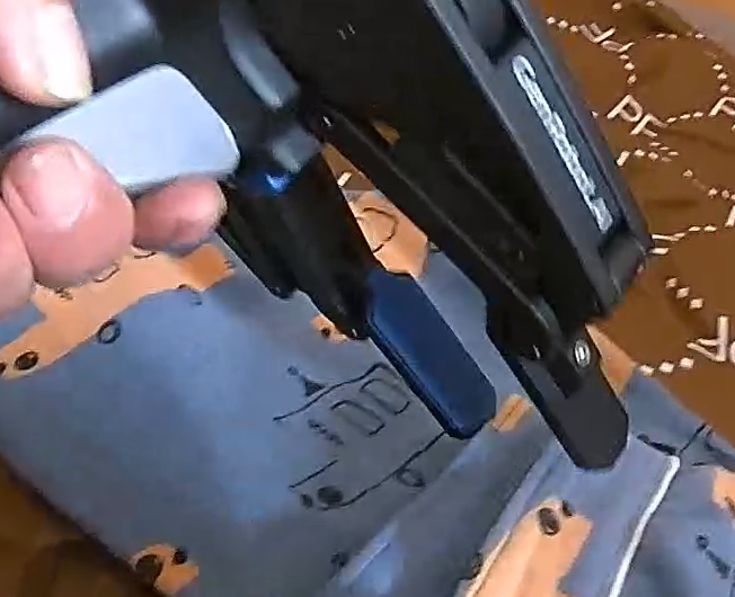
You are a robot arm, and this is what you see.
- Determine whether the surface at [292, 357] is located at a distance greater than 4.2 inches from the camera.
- yes
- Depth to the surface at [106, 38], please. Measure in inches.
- Approximately 5.0 inches.
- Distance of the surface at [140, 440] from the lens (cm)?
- The camera is 22.6 centimeters from the surface at [140, 440].
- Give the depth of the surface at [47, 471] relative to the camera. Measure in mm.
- About 213 millimeters.
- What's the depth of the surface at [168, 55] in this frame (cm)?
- 13.8 centimeters, roughly.
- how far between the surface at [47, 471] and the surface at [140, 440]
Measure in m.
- 0.027 meters
